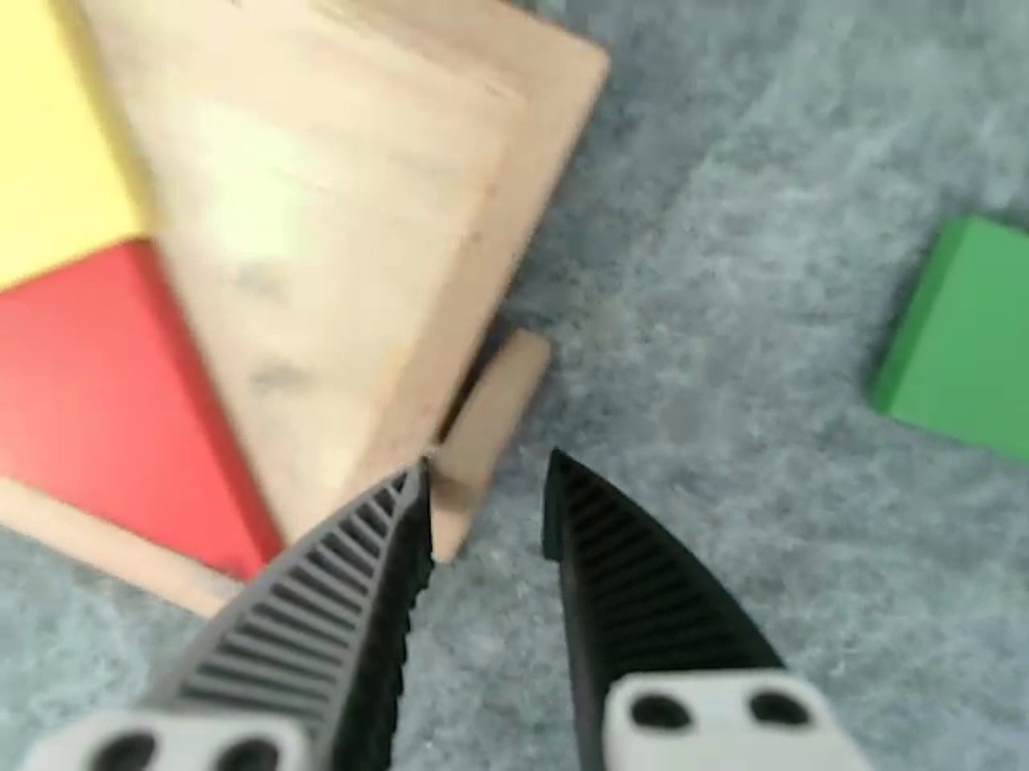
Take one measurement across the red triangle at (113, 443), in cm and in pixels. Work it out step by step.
Physical size ≈ 5.2 cm
Edges: (41, 278), (155, 540)
Apparent size = sqrt((155 - 41)^2 + (540 - 278)^2) = 286 px
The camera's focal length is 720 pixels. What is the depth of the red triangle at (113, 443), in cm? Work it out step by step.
Distance = focal length * physical size / apparent size = 720 * 5.2 / 286 = 13.1 cm
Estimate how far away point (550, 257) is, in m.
0.132
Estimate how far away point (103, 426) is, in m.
0.135
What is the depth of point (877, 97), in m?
0.124
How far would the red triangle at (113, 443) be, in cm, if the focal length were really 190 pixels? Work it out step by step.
Distance = focal length * physical size / apparent size = 190 * 5.2 / 286 = 3.5 cm
